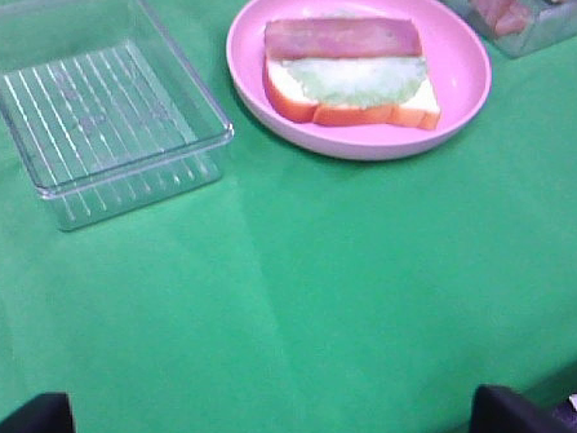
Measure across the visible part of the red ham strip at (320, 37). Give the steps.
Actual size ≈ 12.6 cm
Opposite edges: (265, 39), (418, 36)
Size in the image = √((418 − 265)² + (39 − 36)²) = 153 px
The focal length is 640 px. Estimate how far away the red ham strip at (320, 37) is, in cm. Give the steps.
Distance = focal length × actual size / size in the image = 640 × 12.6 / 153 = 52.7 cm
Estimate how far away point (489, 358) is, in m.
0.40
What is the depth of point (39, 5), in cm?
48.9
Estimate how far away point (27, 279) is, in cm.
40.5
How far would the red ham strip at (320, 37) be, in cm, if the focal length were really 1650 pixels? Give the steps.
Distance = focal length × actual size / size in the image = 1650 × 12.6 / 153 = 135.9 cm
